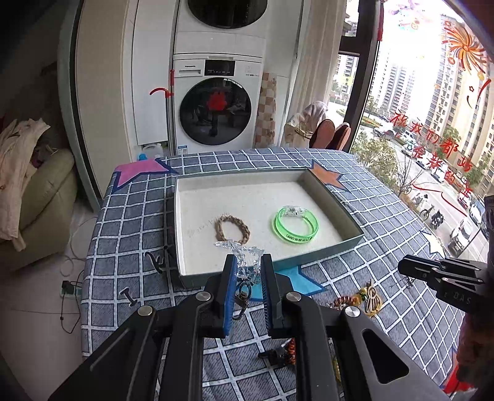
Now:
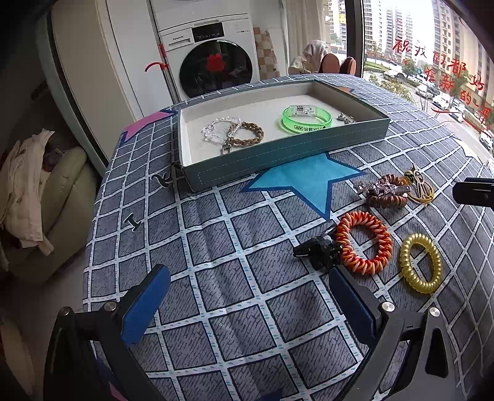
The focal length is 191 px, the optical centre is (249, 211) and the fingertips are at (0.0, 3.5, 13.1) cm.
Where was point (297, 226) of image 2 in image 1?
[264, 334]
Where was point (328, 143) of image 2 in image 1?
[303, 261]
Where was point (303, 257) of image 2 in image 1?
[264, 357]
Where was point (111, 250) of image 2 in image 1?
[110, 317]
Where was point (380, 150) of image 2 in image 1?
[346, 264]
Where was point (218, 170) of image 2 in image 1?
[208, 279]
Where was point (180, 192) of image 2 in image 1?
[173, 283]
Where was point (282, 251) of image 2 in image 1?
[250, 351]
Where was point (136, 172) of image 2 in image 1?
[129, 238]
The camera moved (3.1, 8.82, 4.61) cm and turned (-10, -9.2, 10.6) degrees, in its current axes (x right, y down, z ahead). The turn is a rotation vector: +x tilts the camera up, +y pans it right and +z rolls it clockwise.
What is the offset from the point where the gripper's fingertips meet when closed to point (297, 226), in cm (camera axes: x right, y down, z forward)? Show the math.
In image 1: (264, 334)
Lens distortion: too large to triangulate
Estimated depth ≈ 15.7 cm
Right of the camera ≈ 4.1 cm
Down from the camera ≈ 1.3 cm
From the fingertips = (right, down, depth) − fingertips = (4.1, 1.3, 15.7) − (0.0, 3.5, 13.1) = (4.1, -2.2, 2.6) cm
Between the fingers? no
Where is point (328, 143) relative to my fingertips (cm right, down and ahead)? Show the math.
In image 1: (303, 261)
Lens distortion: too large to triangulate
Estimated depth ≈ 20.2 cm
Right of the camera ≈ 9.4 cm
Down from the camera ≈ -8.0 cm
From the fingertips = (right, down, depth) − fingertips = (9.4, -8.0, 20.2) − (0.0, 3.5, 13.1) = (9.4, -11.5, 7.1) cm
Between the fingers? no
